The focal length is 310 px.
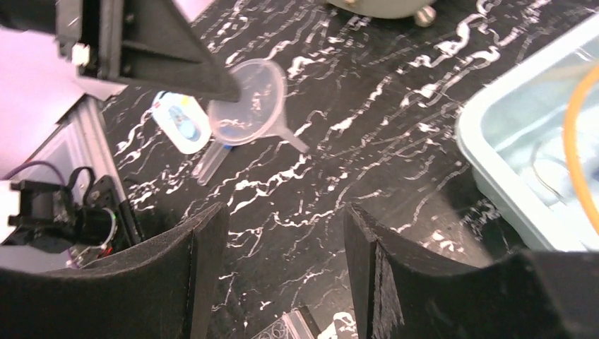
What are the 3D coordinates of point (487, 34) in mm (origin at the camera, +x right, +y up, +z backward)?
(222, 164, -358)

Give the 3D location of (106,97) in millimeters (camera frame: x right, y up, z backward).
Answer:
(-405, 158, -634)

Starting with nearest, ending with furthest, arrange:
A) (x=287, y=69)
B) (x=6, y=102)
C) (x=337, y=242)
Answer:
1. (x=337, y=242)
2. (x=287, y=69)
3. (x=6, y=102)

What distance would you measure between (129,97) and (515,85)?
24.60 inches

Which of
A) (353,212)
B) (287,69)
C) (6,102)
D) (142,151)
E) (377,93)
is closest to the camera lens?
(353,212)

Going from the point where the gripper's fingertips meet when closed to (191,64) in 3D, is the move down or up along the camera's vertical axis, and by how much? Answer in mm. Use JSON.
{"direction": "up", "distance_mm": 90}

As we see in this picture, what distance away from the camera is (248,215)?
0.41 metres

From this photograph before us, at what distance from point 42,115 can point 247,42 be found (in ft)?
1.55

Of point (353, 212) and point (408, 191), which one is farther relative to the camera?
point (408, 191)

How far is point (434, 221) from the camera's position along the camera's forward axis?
0.33m

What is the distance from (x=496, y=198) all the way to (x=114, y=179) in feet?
1.90

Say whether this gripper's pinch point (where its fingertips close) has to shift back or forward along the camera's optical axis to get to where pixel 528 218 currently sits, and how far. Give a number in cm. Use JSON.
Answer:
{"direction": "forward", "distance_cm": 2.5}

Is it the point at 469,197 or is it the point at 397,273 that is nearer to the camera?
the point at 397,273

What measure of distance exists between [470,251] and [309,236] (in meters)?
0.17

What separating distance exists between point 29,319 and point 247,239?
14.57 inches

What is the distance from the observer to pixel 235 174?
44.2cm

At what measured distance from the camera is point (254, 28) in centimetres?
51.1

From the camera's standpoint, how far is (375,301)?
0.292ft

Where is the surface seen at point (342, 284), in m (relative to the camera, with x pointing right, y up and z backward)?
(0.048, -0.126, -0.343)

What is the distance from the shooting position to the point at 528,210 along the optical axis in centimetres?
17.5

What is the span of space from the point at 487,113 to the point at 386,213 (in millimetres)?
170

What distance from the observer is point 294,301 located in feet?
1.18

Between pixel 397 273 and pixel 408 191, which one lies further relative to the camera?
pixel 408 191

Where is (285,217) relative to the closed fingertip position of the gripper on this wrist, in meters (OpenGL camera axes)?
(-0.010, -0.039, -0.244)

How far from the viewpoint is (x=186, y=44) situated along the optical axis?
200 millimetres

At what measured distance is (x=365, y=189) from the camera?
1.191 ft

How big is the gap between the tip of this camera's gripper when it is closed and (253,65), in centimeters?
11.5
